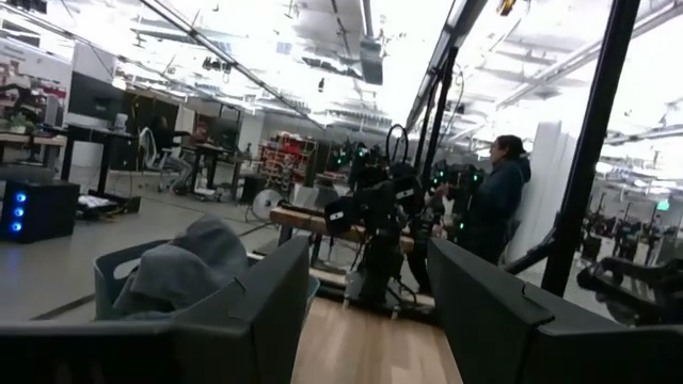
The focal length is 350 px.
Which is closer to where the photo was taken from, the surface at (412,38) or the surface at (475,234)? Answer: surface at (475,234)
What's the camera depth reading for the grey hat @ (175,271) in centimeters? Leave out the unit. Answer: 41
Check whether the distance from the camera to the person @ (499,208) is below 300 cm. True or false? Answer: True
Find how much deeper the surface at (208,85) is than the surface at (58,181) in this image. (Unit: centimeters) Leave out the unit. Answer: 241
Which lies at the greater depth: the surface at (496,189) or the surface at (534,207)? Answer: surface at (534,207)
